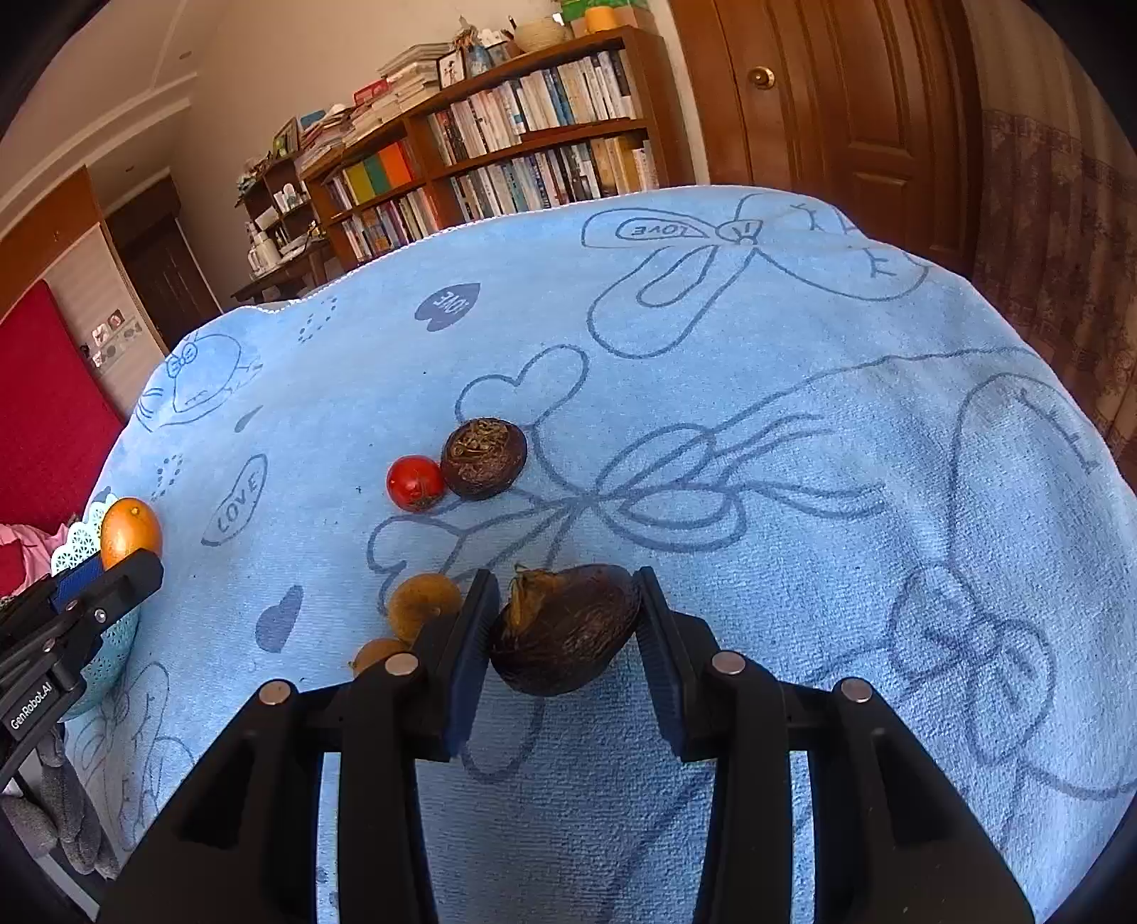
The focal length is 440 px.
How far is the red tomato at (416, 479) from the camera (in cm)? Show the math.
Real size ≈ 2.5 cm
Edge pixels: (416, 455), (416, 512)
Size in the image = 512 - 455 = 57 px
Distance from the camera = focal length · real size / size in the image = 440 · 2.5 / 57 = 19.3 cm
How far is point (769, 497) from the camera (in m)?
0.151
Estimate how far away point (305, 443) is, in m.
0.266
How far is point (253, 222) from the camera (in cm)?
200.8
